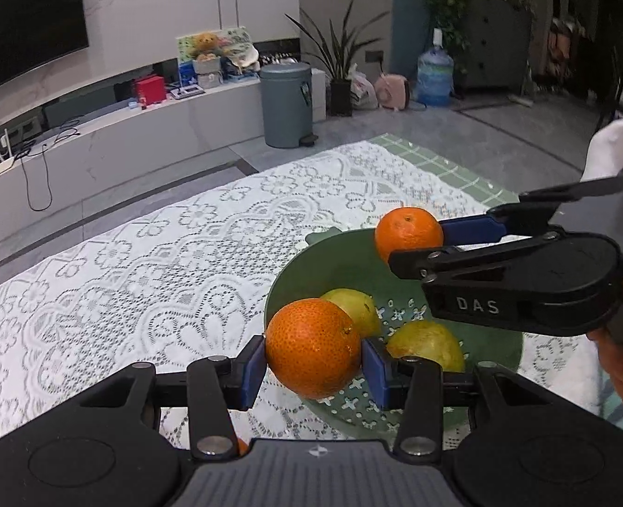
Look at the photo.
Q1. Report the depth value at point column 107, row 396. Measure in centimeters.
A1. It's roughly 7.6 centimeters from the lens.

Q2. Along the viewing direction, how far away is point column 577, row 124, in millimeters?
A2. Its depth is about 2378 millimeters.

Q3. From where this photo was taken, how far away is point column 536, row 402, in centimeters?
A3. Looks like 6.9 centimeters.

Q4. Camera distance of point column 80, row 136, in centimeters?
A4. 125.2 centimeters or so.

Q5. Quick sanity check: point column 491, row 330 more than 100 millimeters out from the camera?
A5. yes

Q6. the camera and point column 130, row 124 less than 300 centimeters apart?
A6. yes

